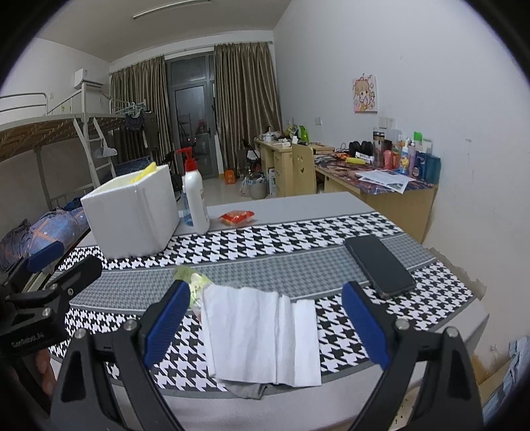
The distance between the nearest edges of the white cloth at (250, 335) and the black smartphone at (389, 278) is 10.4 cm.
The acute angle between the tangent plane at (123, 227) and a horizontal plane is 87 deg.
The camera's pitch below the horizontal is 25 deg.
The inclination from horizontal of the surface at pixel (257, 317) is 23 deg.
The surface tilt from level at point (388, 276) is 0 deg.
